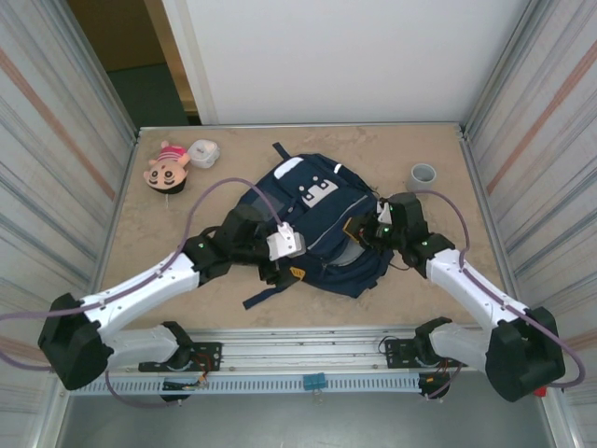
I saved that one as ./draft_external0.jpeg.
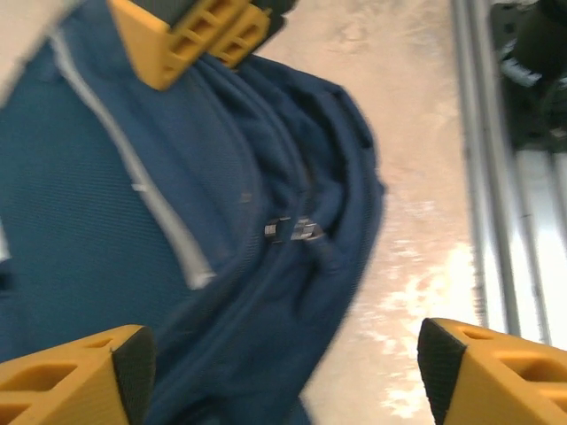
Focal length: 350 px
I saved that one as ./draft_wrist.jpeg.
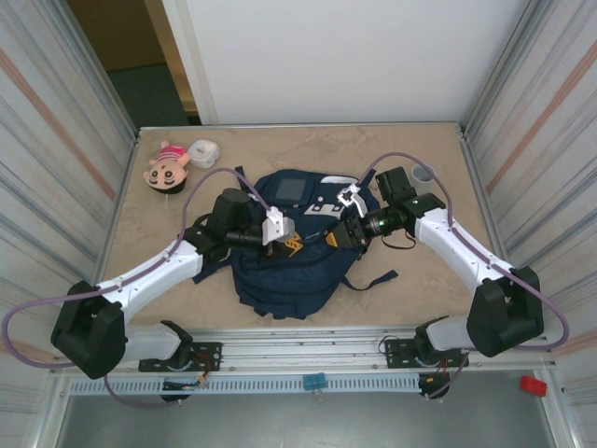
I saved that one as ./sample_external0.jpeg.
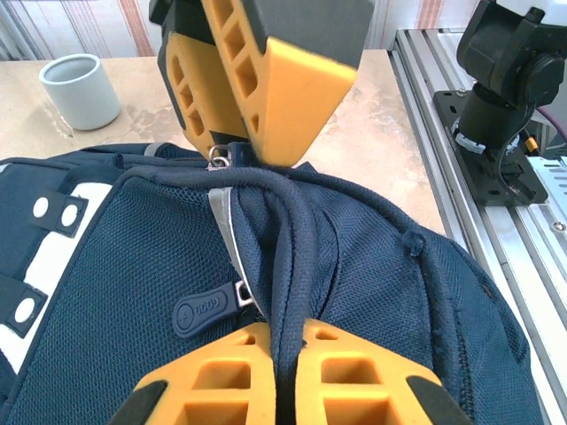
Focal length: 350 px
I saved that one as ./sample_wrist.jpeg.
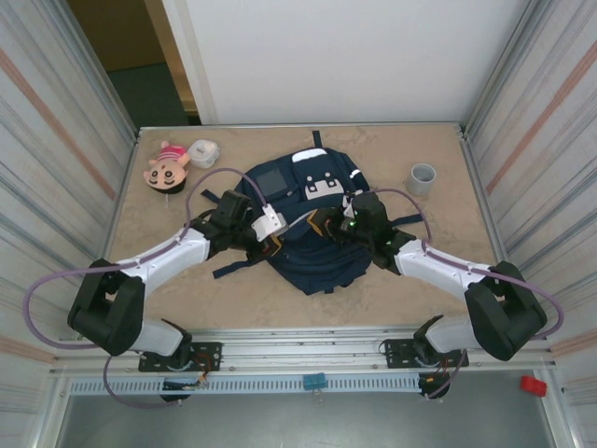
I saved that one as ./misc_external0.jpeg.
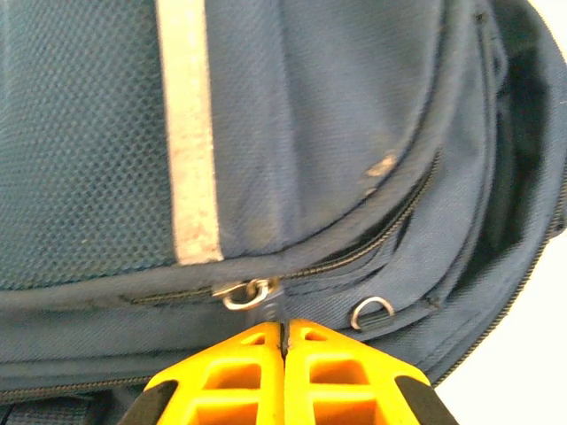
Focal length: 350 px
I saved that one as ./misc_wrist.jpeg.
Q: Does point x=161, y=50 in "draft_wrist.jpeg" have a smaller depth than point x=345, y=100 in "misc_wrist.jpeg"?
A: no
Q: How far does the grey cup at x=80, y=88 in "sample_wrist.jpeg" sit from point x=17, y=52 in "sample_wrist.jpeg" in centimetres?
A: 41.0 centimeters
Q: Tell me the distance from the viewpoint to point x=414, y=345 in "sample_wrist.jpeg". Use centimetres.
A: 9.7 centimeters
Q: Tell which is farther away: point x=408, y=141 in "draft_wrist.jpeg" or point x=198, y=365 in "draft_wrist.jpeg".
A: point x=408, y=141 in "draft_wrist.jpeg"
